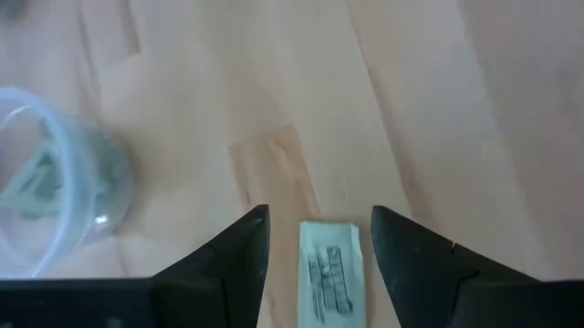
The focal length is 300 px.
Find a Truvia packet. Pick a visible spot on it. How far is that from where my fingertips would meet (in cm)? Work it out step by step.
Where the fingertips would meet: pixel (321, 218), depth ≈ 11.0 cm
Truvia packet: pixel (331, 273), depth ≈ 15.1 cm
Forward = object depth − fingertip depth = 15.1 − 11.0 = 4.1 cm
Right of the fingertips ≈ 0.9 cm
Down from the fingertips ≈ 3.6 cm
Distance = √(forward² + right² + down²) = √(4.1² + 0.9² + 3.6²) = 5.5 cm
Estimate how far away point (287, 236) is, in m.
0.16
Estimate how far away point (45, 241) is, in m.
0.18
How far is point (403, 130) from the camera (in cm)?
14.2
